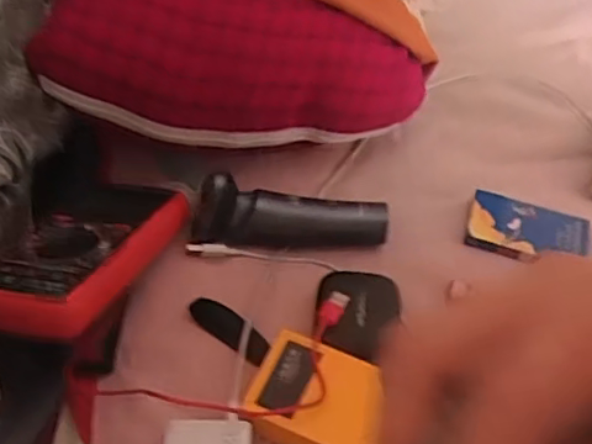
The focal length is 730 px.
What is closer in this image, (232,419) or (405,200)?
(232,419)

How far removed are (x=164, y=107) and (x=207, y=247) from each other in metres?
0.12

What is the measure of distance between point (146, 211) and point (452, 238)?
25.9cm

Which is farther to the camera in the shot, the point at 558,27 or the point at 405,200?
the point at 558,27

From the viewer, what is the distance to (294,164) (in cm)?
65.6

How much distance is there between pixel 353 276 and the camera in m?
0.56

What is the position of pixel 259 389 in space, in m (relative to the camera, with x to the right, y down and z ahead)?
(-0.025, 0.114, 0.491)

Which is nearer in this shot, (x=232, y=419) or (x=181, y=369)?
(x=232, y=419)

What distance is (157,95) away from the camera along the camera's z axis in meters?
0.54

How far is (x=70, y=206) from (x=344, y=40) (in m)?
0.26

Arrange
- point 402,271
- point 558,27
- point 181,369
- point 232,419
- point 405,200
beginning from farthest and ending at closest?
point 558,27 → point 405,200 → point 402,271 → point 181,369 → point 232,419

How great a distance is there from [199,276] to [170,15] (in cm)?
20.1

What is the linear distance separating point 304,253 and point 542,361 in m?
0.43

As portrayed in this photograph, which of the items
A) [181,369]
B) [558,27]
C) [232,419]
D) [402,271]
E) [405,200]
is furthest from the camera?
[558,27]

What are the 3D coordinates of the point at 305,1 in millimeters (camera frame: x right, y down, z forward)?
(7, -172, 570)

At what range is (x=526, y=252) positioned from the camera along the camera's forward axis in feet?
1.99

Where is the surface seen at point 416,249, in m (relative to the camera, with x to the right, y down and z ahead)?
(0.100, 0.023, 0.602)

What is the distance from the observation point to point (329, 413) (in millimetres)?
477

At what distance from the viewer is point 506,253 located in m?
0.60

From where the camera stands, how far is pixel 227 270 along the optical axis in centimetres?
58.7

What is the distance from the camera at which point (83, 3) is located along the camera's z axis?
1.757 ft

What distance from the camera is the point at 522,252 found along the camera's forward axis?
0.60 meters

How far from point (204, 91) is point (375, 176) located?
183 millimetres
